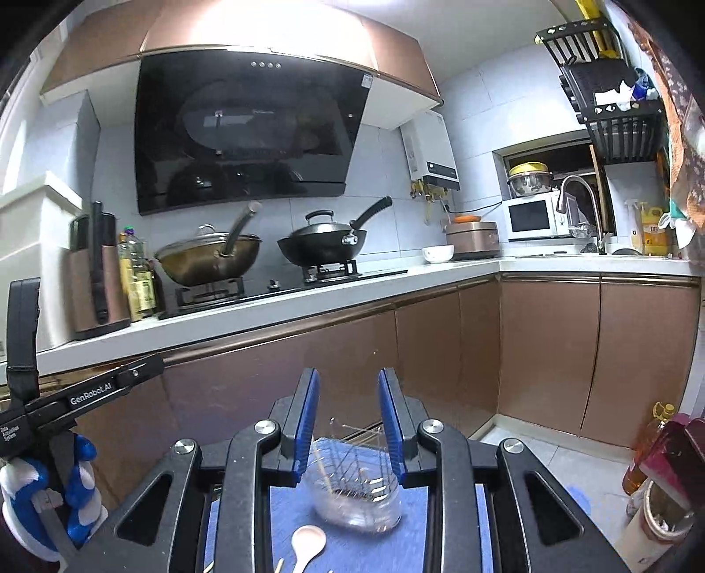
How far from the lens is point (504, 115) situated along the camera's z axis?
117.6 cm

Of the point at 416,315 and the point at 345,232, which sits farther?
the point at 345,232

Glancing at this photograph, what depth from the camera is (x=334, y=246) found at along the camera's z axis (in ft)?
2.789

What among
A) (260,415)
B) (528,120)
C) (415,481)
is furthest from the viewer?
(528,120)

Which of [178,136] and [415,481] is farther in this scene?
[178,136]

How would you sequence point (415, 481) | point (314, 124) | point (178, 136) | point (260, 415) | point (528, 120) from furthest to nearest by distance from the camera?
1. point (528, 120)
2. point (314, 124)
3. point (178, 136)
4. point (260, 415)
5. point (415, 481)

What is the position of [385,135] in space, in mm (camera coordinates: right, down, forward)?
(222, -1031, 1383)

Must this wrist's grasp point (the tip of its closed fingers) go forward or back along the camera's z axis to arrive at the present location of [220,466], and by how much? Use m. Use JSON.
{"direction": "back", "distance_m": 0.063}

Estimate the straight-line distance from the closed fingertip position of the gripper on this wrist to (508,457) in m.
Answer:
0.083

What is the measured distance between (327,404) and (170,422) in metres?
0.364

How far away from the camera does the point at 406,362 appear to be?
0.744m

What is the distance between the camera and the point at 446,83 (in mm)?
1403

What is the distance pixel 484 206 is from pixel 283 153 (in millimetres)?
1281

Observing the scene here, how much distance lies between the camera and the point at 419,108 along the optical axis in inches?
44.66

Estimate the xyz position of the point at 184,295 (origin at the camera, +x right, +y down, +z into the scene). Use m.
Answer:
(-0.488, -0.032, 0.705)

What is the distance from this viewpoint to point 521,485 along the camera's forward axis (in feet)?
0.164

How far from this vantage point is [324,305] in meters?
0.587

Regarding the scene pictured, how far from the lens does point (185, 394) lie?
1.451ft

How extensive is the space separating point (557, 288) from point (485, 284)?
30.0 cm

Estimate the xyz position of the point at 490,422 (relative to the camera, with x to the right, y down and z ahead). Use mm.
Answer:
(683, 559, 1090)

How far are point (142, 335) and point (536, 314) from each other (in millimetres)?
1230

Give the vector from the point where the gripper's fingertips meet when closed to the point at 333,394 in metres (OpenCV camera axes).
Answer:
(-0.037, 0.171, 0.492)

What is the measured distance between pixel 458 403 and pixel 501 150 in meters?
1.532

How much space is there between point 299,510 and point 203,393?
287 millimetres

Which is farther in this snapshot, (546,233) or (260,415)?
(546,233)

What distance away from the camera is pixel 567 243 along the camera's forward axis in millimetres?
1088

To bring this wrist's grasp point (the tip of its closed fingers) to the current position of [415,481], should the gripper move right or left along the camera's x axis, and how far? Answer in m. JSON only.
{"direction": "right", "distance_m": 0.020}
